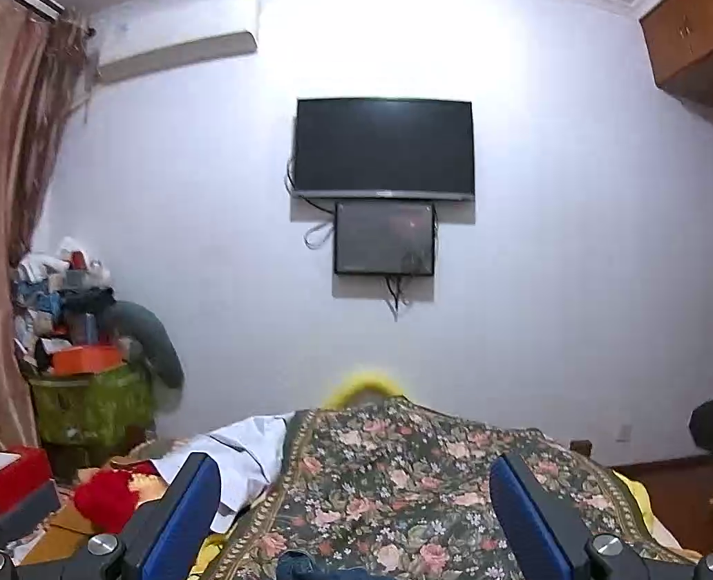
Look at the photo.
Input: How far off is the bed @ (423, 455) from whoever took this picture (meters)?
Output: 0.91
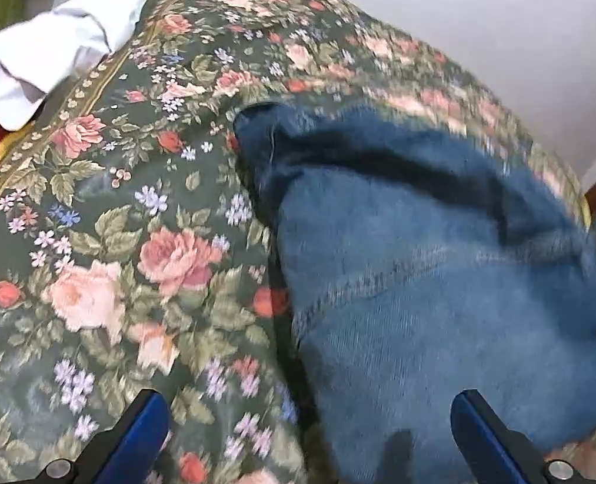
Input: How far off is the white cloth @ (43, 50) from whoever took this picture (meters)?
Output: 0.35
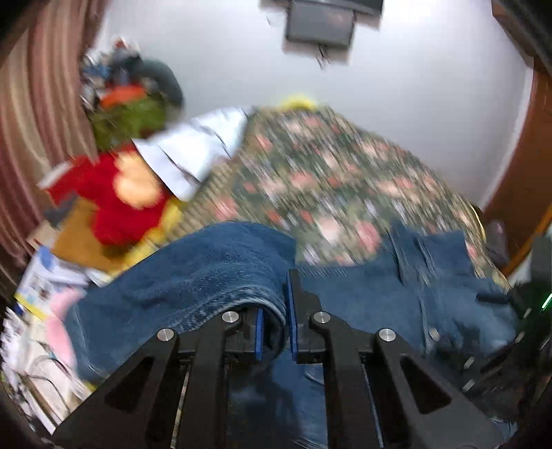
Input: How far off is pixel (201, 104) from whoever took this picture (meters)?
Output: 1.31
